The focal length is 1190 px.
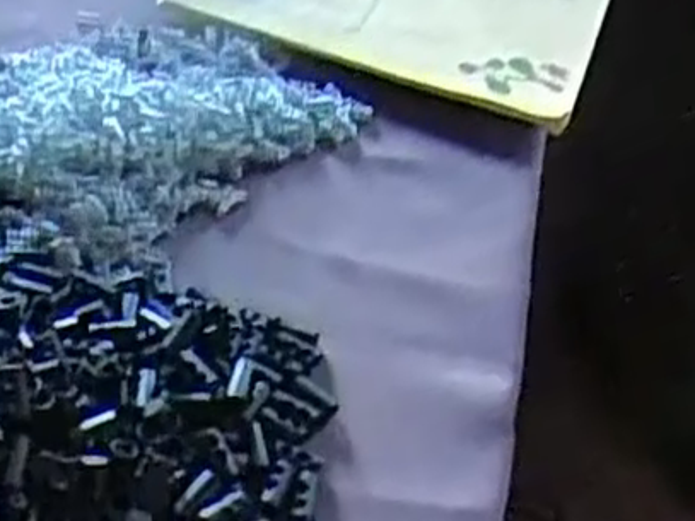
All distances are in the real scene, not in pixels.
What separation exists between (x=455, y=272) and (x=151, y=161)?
0.452 ft

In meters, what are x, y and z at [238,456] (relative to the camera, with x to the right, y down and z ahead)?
(-0.039, 0.069, 0.418)

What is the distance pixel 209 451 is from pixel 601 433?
0.69 m

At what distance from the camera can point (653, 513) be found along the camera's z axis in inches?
42.21

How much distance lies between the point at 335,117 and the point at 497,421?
0.17m

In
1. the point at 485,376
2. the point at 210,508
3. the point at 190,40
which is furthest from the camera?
the point at 190,40

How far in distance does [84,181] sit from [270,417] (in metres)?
0.13

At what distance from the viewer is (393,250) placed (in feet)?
1.71

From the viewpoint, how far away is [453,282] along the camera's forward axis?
1.673 ft

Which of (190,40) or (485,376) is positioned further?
(190,40)

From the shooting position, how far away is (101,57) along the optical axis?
555mm

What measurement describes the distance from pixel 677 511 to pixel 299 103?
0.67m

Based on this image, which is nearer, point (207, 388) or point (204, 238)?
point (207, 388)

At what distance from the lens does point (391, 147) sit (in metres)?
0.56

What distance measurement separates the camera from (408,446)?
45.1 centimetres

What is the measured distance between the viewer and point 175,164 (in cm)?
51.3

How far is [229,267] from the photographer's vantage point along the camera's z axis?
487mm

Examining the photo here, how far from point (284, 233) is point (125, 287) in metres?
0.08

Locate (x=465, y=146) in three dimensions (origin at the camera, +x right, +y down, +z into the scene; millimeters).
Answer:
(54, -53, 565)

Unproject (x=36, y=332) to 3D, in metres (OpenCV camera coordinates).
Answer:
(-0.114, 0.027, 0.427)

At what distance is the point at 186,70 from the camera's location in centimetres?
55.7

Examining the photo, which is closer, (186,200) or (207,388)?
(207,388)

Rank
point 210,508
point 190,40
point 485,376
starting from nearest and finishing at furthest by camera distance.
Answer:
point 210,508, point 485,376, point 190,40
